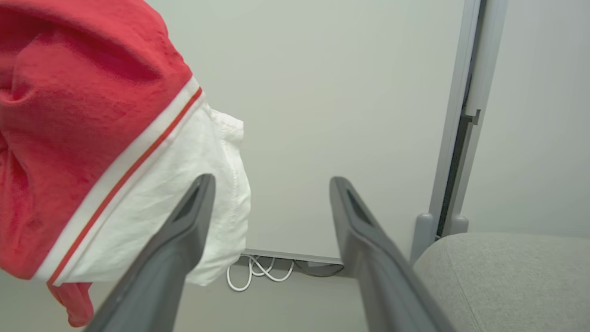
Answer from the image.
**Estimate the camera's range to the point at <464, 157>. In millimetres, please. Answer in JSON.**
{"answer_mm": 694}

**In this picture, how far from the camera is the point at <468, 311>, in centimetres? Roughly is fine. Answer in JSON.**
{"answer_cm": 34}

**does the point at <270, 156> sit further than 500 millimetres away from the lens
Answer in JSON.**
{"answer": true}

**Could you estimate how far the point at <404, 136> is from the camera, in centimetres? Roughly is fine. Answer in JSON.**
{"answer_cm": 69}

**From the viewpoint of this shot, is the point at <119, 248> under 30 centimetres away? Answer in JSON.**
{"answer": true}

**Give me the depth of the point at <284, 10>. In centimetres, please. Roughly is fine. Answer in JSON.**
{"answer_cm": 63}

